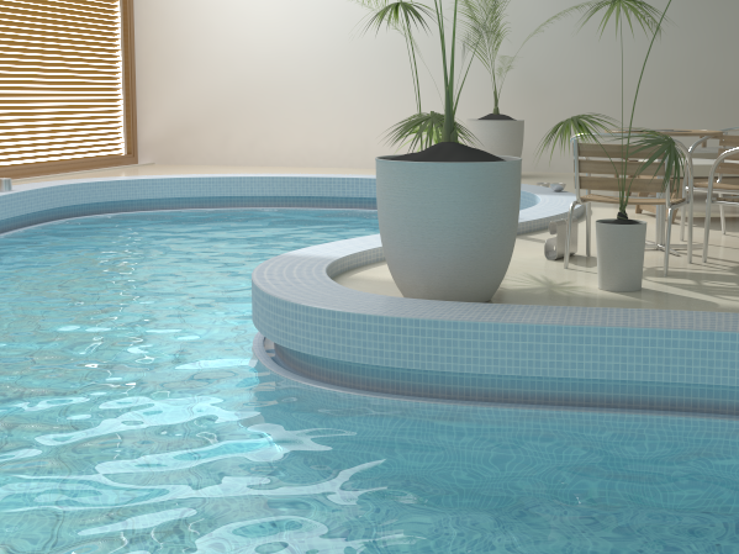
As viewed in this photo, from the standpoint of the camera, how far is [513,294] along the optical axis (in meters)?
5.10

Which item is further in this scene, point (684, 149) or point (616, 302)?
point (684, 149)

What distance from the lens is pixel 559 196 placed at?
29.7ft

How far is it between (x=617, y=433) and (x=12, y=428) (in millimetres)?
2141

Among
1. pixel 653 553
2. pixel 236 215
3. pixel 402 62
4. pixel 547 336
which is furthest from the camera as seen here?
pixel 402 62

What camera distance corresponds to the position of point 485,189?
4.62 m

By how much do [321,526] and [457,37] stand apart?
10.6 meters

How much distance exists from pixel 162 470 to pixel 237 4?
11.0 metres

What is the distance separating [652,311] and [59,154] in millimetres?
10217

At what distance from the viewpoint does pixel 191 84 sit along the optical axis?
14.1 metres

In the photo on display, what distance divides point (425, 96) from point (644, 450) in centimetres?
1002

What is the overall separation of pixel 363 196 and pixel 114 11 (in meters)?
5.05

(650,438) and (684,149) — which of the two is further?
(684,149)

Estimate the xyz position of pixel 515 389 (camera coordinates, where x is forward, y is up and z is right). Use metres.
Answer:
(4.24, -0.44, 0.57)

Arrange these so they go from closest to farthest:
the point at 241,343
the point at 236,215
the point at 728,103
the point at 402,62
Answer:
the point at 241,343, the point at 236,215, the point at 728,103, the point at 402,62

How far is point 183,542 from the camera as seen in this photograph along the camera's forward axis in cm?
301

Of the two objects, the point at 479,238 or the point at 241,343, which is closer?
the point at 479,238

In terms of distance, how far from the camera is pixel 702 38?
482 inches

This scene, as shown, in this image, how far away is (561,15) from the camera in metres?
11.5

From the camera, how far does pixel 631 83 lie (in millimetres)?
12557

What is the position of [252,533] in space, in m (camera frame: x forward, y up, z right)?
(3.05, -0.69, -0.31)

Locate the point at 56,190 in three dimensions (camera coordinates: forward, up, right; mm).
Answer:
(10248, 795, -2839)

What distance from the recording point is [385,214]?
4.79 m
